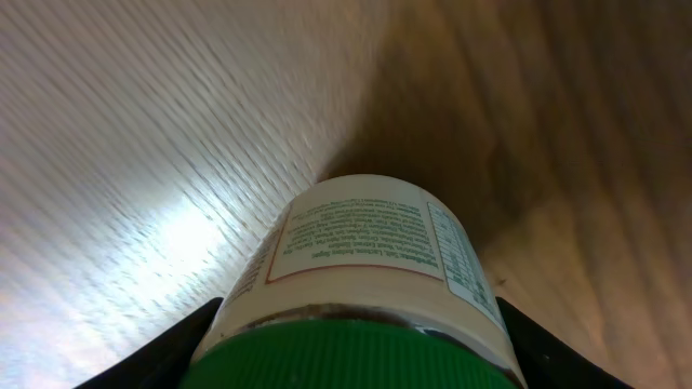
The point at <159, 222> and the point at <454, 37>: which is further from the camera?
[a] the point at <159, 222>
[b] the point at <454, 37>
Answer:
a
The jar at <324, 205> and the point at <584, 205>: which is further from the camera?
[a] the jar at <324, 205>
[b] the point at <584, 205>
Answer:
b
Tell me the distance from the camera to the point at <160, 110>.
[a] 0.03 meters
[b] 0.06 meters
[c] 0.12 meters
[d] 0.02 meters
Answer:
c
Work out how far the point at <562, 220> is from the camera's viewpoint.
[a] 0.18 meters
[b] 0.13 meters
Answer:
b
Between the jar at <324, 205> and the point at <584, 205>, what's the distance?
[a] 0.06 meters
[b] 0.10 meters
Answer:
b
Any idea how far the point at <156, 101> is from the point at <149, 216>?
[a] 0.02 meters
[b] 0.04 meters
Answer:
b
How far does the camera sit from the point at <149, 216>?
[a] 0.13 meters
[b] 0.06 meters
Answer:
a
